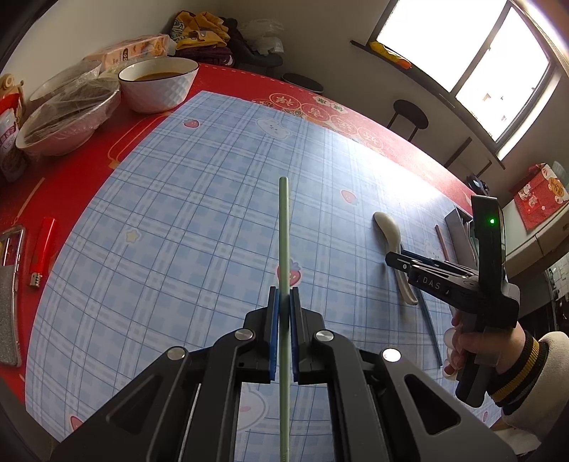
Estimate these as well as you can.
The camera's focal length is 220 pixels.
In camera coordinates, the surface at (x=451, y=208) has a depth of 0.438 m.
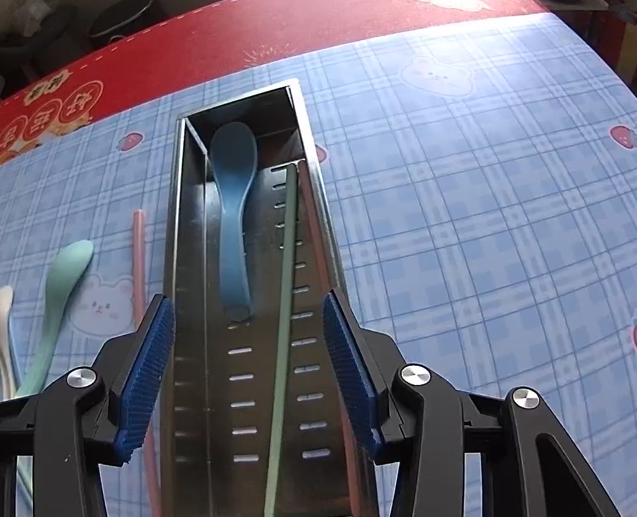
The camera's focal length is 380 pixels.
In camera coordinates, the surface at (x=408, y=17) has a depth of 0.338 m.
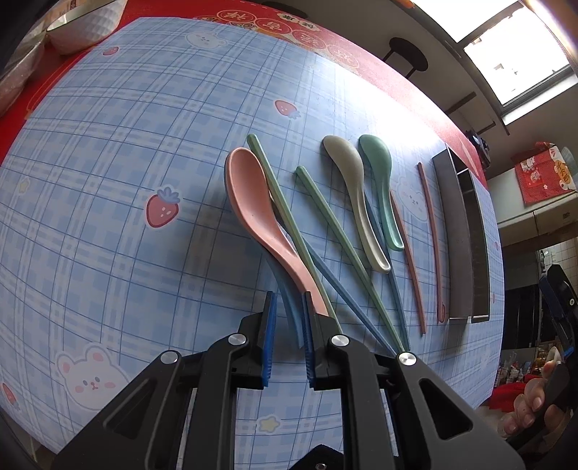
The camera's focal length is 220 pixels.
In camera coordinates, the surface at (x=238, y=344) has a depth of 0.072 m.
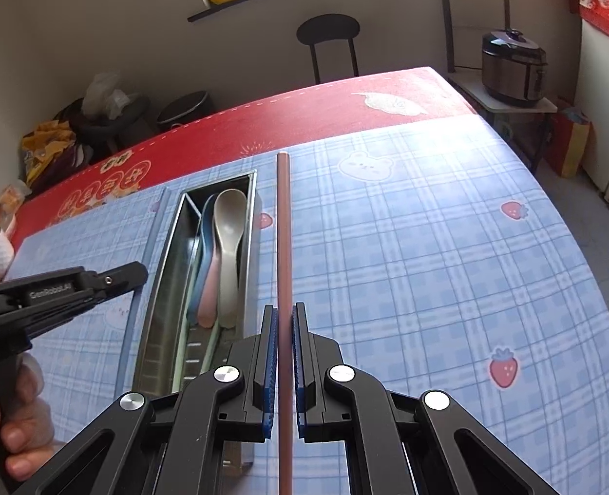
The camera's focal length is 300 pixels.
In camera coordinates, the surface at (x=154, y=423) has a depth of 0.060 m.
